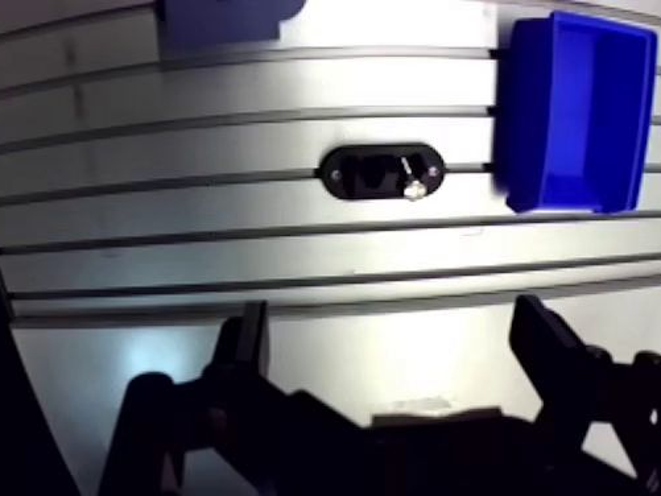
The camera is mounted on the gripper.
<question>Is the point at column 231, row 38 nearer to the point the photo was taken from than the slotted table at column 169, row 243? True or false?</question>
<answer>True</answer>
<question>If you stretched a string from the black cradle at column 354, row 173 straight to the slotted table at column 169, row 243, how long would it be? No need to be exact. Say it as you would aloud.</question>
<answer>Seventeen centimetres</answer>
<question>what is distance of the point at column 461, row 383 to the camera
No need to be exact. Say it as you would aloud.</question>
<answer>Fifty-one centimetres</answer>
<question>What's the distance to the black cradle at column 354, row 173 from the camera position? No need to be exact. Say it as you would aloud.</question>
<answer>Forty centimetres</answer>
